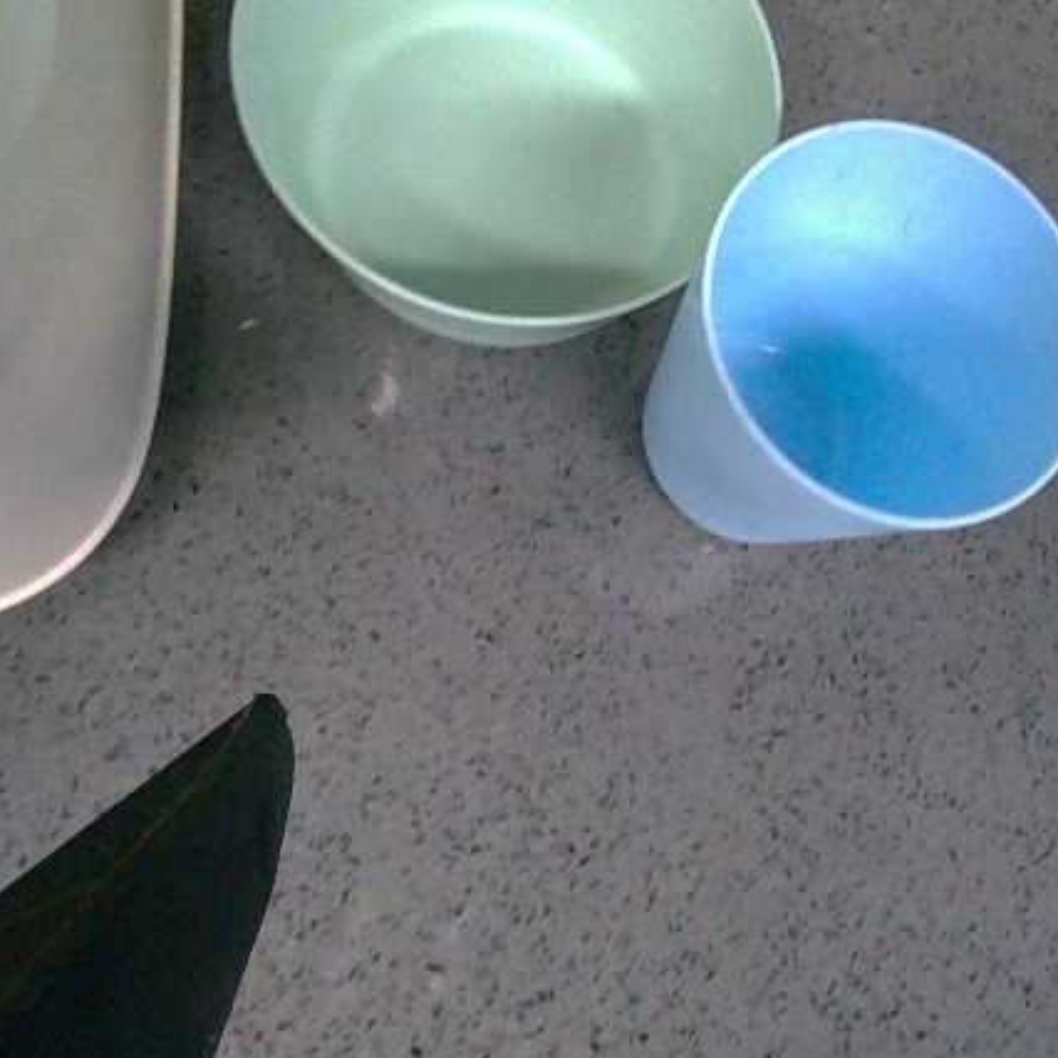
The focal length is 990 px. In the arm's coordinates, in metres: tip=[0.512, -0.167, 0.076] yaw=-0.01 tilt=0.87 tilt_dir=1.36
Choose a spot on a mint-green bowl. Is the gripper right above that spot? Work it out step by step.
Mint-green bowl: at (509, 117)
Where the gripper would land: (486, 800)
Gap right in the image ≈ -0.005 m, after correcting for the viewing angle (in raw pixels, the point is right of the landing spot)
Gap up in the image ≈ 0.171 m
Image right, in the arm's axes = (cos(yaw), sin(yaw)) = (cos(-0.01), sin(-0.01)) = (1.000, -0.010)
Image up, in the arm's axes = (-sin(yaw), cos(yaw)) = (0.010, 1.000)
Move = gap right × image right + gap up × image up = -0.005 × (1.000, -0.010) + 0.171 × (0.010, 1.000) = (-0.003, 0.171) m
New position = tip + move = (0.512, -0.167) + (-0.003, 0.171) = (0.509, 0.004) m
Length of the move = √((-0.003)² + 0.171²) = 0.171 m
Lined up (within 0.02 m)? 0.171 ≥ 0.02, so no
